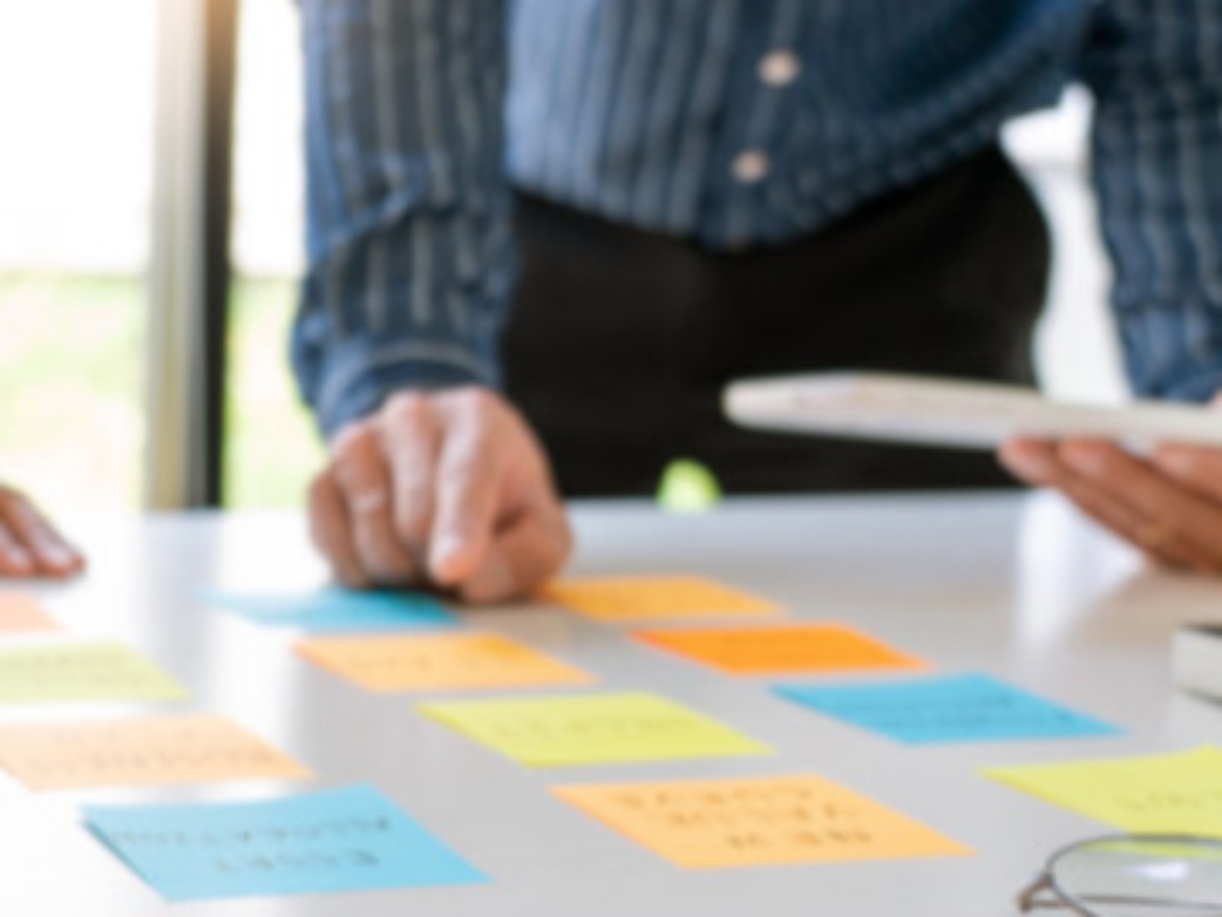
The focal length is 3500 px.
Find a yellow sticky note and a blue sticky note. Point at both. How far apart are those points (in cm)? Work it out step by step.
Yellow sticky note: pixel (758, 820), depth ≈ 69.6 cm
Blue sticky note: pixel (280, 847), depth ≈ 66.4 cm
Gap across the image ≈ 9.7 cm
Depth gap = 69.6 - 66.4 = 3.2 cm
Distance = sqrt(gap across the image^2 + depth gap^2) = sqrt(9.7^2 + 3.2^2) = 10.2 cm
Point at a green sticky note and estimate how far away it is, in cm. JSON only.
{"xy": [592, 728], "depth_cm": 76.7}
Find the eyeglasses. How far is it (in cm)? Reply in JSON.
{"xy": [1179, 888], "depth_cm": 64.7}
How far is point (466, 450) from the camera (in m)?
0.92
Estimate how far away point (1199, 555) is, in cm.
98.9
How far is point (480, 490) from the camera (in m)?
0.91
